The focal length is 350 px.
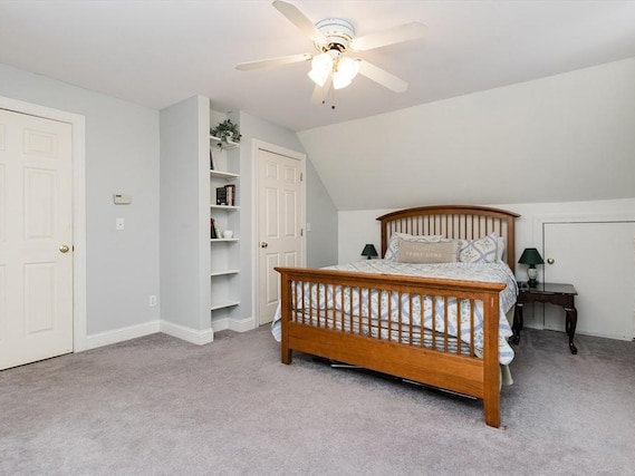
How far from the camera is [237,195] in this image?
149 inches

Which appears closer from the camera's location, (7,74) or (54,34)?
(54,34)

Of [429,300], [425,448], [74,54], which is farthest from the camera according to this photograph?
[74,54]

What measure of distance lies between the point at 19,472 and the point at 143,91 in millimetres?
2923

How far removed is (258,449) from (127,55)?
274 cm

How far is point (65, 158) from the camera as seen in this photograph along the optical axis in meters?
3.15

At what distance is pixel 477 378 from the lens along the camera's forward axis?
1.92 metres

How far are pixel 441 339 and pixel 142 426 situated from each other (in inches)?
69.7

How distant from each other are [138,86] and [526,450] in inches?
150

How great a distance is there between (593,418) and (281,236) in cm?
324

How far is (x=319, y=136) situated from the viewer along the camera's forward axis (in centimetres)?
438

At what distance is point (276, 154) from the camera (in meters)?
4.21

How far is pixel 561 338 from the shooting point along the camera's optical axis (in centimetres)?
338

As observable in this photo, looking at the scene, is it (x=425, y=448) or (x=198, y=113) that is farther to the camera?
(x=198, y=113)

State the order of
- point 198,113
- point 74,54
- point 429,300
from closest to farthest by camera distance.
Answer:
point 429,300 → point 74,54 → point 198,113

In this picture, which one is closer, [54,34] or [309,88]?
[54,34]

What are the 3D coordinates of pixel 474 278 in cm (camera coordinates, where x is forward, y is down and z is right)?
(268, 31, 122)

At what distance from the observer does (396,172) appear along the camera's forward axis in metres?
4.31

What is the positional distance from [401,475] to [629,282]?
3.30 m

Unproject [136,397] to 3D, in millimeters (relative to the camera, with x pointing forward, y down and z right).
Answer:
(2319, 1030, -1164)

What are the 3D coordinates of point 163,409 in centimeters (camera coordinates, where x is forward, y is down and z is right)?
(215, 103, -92)

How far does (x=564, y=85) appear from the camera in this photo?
283 cm

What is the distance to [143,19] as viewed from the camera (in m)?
2.15
